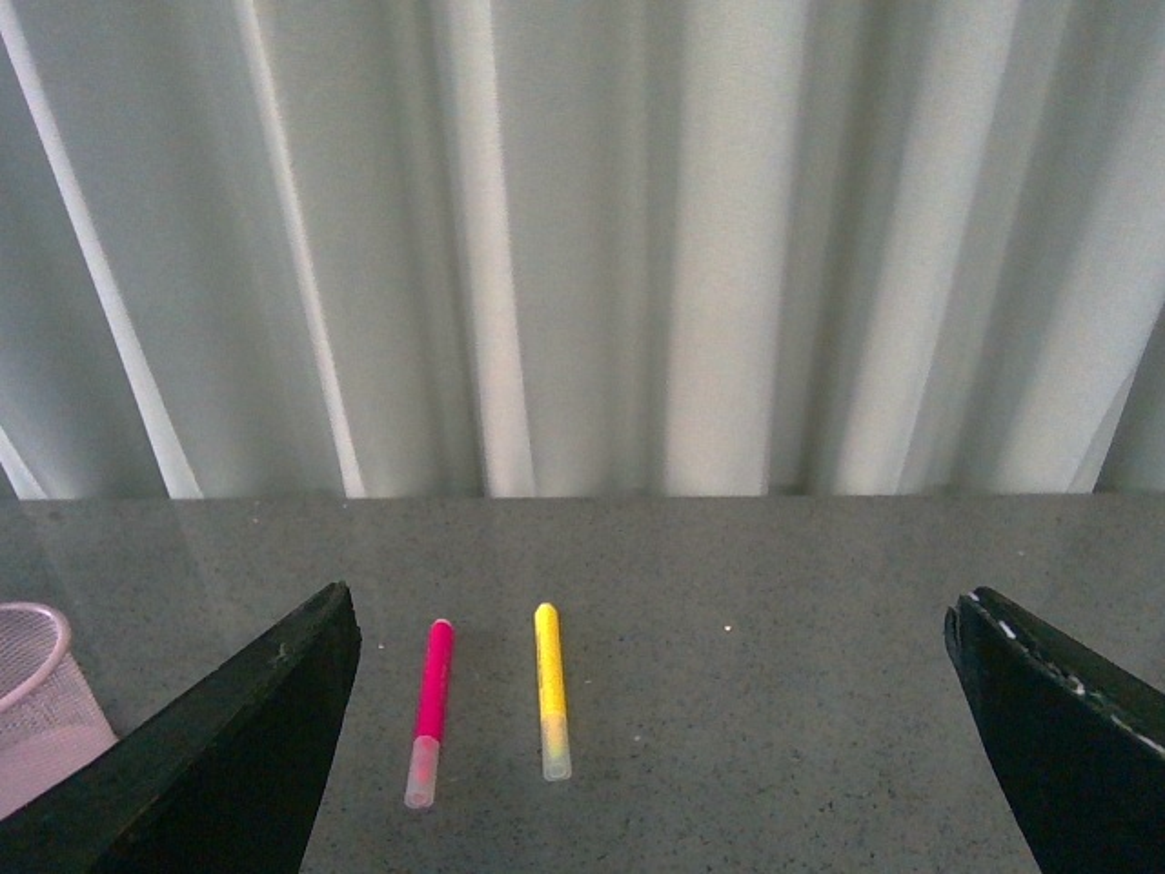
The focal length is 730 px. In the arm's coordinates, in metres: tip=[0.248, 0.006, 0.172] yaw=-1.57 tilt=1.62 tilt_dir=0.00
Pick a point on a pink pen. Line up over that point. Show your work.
Pink pen: pixel (434, 683)
Going straight down, the gripper lands: below the image
Gap right in the image ≈ -0.109 m
Gap up in the image ≈ 0.253 m
Image right, in the arm's axes = (cos(yaw), sin(yaw)) = (cos(-1.57), sin(-1.57)) = (0.001, -1.000)
Image up, in the arm's axes = (-sin(yaw), cos(yaw)) = (1.000, 0.001)
Move = gap right × image right + gap up × image up = -0.109 × (0.001, -1.000) + 0.253 × (1.000, 0.001) = (0.253, 0.109) m
New position = tip + move = (0.248, 0.006) + (0.253, 0.109) = (0.501, 0.115) m
Distance to move = √(0.253² + 0.109²) = 0.275 m
Lined up already (within 0.02 m)? 0.275 ≥ 0.02, so no
